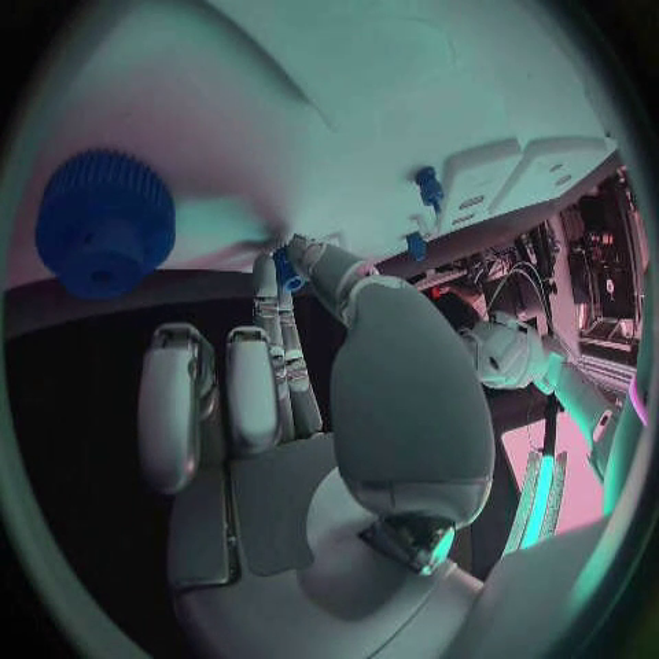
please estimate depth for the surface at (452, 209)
12.2 cm.
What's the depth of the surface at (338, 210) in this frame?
11.0 cm.
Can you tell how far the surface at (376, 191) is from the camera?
9.9 cm.
